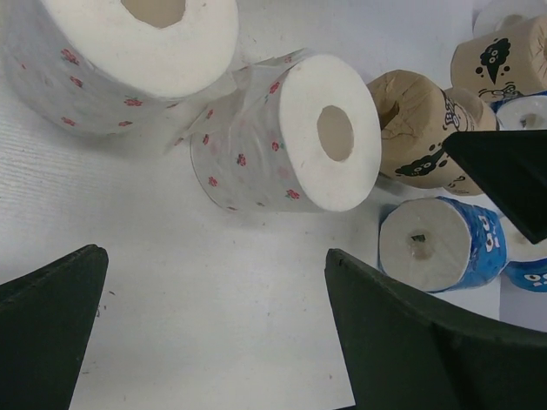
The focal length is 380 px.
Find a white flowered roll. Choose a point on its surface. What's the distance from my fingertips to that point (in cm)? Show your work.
Where the fingertips would meet: pixel (213, 254), depth ≈ 14.9 cm
White flowered roll: pixel (286, 155), depth ≈ 23.7 cm
Ahead = object depth - fingertip depth = 23.7 - 14.9 = 8.8 cm
Right of the fingertips ≈ 4.3 cm
Down from the fingertips ≈ -5.2 cm
Distance = √(ahead² + right² + down²) = √(8.8² + 4.3² + (-5.2)²) = 11.1 cm
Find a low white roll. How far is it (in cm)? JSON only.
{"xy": [534, 111], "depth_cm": 63.6}
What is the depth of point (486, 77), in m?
0.564
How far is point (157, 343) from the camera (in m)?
0.306
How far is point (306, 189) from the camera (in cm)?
24.4
